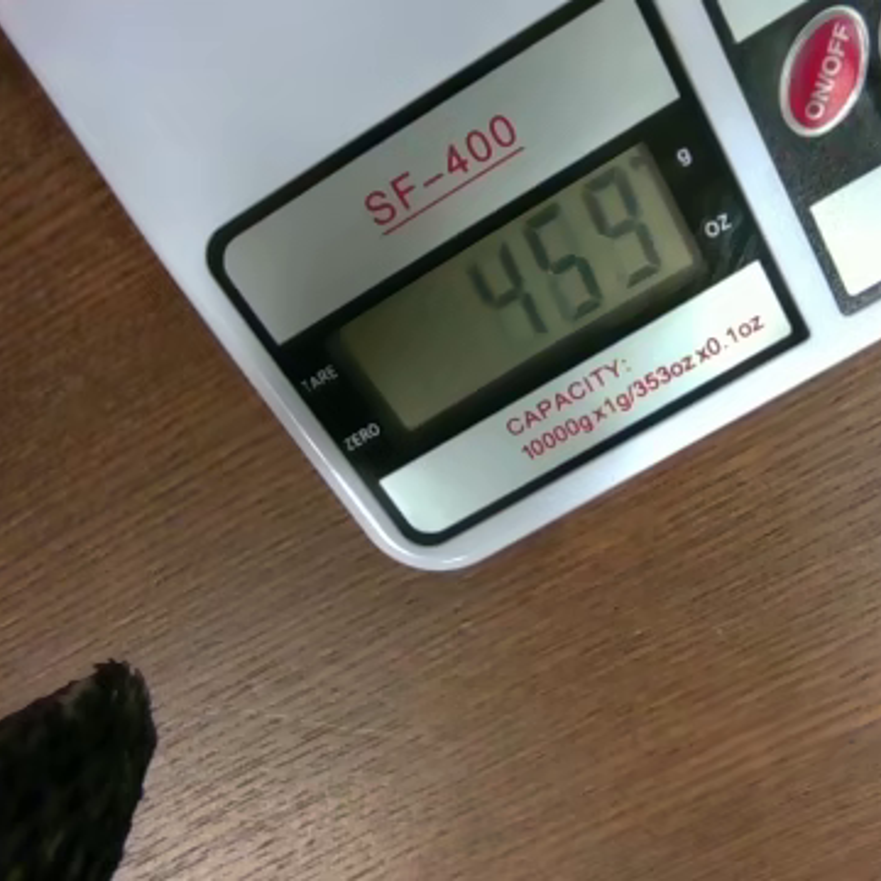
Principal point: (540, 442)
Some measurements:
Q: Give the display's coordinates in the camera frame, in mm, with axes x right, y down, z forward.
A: (8, -27, 111)
